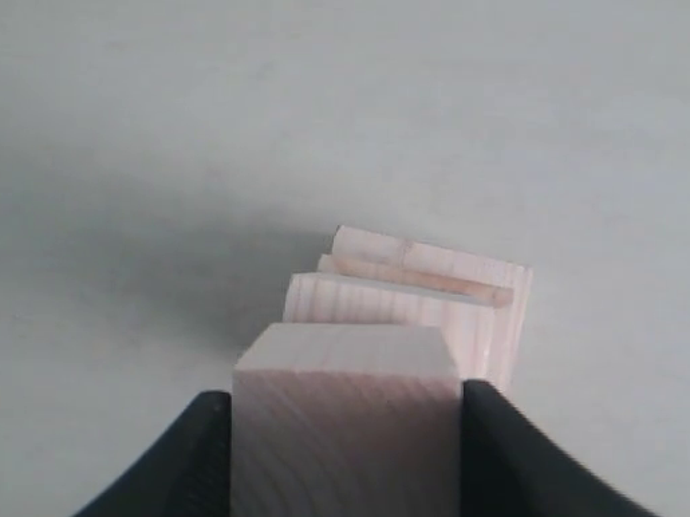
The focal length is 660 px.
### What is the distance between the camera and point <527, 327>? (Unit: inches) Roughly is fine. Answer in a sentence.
The distance between the lens and point <527, 327> is 13 in.

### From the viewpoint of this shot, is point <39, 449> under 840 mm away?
Yes.

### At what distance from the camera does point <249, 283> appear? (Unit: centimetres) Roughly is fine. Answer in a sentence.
The distance between the lens and point <249, 283> is 35 cm.

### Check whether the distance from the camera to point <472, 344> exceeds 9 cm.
Yes.

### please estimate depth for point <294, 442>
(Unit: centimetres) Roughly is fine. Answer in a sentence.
Along the camera's viewing axis, point <294, 442> is 9 cm out.

